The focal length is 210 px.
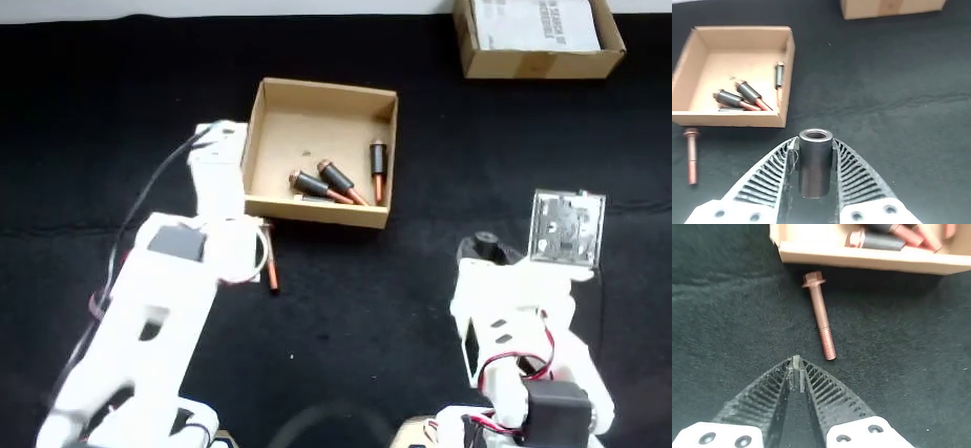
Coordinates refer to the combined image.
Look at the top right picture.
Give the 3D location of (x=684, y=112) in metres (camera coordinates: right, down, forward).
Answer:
(-0.174, 0.005, 0.275)

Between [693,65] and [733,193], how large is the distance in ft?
1.04

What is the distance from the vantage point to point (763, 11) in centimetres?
43.2

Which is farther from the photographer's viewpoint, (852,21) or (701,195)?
(852,21)

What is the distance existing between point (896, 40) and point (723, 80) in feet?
0.99

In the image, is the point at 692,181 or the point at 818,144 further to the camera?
the point at 692,181

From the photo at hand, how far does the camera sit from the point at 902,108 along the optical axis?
12.06 inches

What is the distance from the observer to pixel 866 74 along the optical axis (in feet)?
1.12

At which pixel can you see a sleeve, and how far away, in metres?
[815, 165], 0.121 metres

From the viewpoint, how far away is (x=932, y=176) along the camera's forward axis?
259mm

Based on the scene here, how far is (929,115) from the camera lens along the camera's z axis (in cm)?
29.7

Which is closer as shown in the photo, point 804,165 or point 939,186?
point 804,165

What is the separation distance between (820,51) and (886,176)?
229 millimetres

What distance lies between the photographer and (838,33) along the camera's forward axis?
391mm

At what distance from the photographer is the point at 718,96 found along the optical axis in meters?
0.31

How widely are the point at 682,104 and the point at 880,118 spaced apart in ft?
0.94

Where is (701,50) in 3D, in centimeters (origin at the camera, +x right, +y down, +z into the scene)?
(-19.7, -9.7, 35.6)

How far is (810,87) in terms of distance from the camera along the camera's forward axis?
336mm
